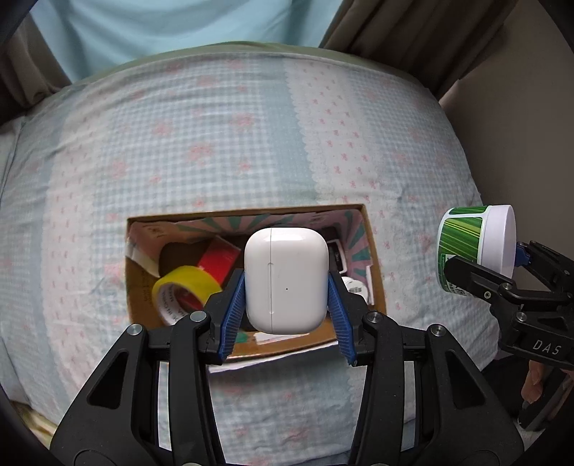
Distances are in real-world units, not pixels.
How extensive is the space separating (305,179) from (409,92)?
0.575m

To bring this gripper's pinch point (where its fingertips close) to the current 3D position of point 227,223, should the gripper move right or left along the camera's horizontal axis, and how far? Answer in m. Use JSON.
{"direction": "left", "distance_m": 0.076}

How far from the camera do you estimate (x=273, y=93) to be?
0.434m

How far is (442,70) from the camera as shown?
0.512 meters

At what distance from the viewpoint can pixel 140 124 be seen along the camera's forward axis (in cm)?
35.2

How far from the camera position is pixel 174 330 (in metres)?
0.068

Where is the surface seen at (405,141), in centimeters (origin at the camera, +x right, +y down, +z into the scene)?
(30.7, -22.8, 47.9)

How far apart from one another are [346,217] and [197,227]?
205 mm

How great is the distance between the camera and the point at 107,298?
0.255 m

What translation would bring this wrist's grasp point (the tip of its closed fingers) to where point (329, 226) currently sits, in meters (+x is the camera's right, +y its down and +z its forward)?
(0.066, -0.039, 0.207)

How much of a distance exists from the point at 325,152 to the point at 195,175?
24.7 cm

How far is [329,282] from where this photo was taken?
10.4 centimetres

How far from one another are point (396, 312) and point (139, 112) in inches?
26.44

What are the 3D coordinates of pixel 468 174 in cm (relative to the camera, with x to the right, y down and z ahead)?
(59.3, -17.8, 52.1)

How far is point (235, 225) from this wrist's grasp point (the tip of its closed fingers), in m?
0.169

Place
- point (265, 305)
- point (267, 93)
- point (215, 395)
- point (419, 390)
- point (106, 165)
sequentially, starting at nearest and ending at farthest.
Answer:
point (419, 390), point (265, 305), point (215, 395), point (106, 165), point (267, 93)

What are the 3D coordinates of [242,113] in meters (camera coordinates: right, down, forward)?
(-0.091, -0.238, 0.402)

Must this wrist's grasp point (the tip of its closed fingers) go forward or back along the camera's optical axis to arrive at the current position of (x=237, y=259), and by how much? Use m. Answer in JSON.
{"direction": "forward", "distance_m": 0.172}

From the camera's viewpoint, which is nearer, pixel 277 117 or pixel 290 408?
pixel 290 408

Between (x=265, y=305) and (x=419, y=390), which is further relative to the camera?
(x=265, y=305)

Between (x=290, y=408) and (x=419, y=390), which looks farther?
(x=290, y=408)

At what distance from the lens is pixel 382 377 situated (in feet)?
0.162

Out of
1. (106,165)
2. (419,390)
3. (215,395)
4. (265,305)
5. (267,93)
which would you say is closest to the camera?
(419,390)

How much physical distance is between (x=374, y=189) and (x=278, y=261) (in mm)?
371

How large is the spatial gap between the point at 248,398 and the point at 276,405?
0.045 meters

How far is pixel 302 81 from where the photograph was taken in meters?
0.463

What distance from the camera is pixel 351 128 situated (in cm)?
44.8
